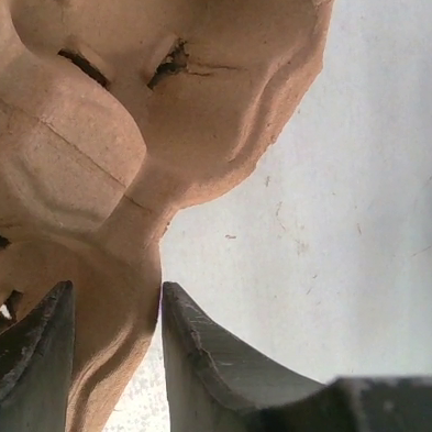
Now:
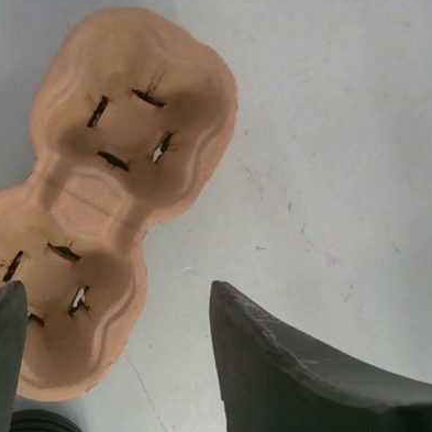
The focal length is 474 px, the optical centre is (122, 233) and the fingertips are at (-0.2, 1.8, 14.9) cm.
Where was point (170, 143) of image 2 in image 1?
[192, 61]
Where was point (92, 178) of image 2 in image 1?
[96, 110]
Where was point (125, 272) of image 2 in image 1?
[127, 285]
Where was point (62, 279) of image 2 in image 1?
out of view
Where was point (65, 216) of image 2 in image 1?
[32, 174]
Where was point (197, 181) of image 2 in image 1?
[259, 142]
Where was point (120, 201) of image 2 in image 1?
[137, 162]
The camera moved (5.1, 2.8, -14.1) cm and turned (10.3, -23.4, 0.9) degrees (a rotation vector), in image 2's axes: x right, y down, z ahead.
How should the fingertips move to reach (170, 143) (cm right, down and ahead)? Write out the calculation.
In image 1: (192, 61)
Lens distortion: small
With the camera's turn undone = (192, 61) rotated by (-10.3, 23.4, -0.9) degrees = (404, 132)
Shift in x = 404 - 170 = 234 px
Pixels from centre = 404 - 122 = 282 px
Depth = (focal length * move right - pixels from centre * move ahead) / shift = (474 * 5.1 - 282 * (-14.1)) / 234 = (2417.4 - (-3976.2)) / 234 = 6393.6 / 234 = 27.3 cm
Right of the camera = (x - centre x) * depth / focal length = (170 - 122) * 27.3 / 474 = 2.8 cm
Down from the camera = (y - centre y) * depth / focal length = (143 - 233) * 27.3 / 474 = -5.2 cm
Offset = (right, down, depth) - fingertips = (2.8, -5.2, 27.3) - (-0.2, 1.8, 14.9) = (3.0, -7.0, 12.4) cm
Between the fingers? no
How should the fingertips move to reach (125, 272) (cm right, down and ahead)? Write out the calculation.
In image 1: (127, 285)
Lens distortion: small
With the camera's turn undone = (127, 285) rotated by (-10.3, 23.4, -0.9) degrees = (340, 383)
Shift in x = 340 - 125 = 215 px
Pixels from centre = 340 - 122 = 218 px
Depth = (focal length * move right - pixels from centre * move ahead) / shift = (474 * 5.1 - 218 * (-14.1)) / 215 = (2417.4 - (-3073.8)) / 215 = 5491.2 / 215 = 25.5 cm
Right of the camera = (x - centre x) * depth / focal length = (125 - 122) * 25.5 / 474 = 0.2 cm
Down from the camera = (y - centre y) * depth / focal length = (272 - 233) * 25.5 / 474 = 2.1 cm
Offset = (right, down, depth) - fingertips = (0.2, 2.1, 25.5) - (-0.2, 1.8, 14.9) = (0.4, 0.3, 10.6) cm
Between the fingers? no
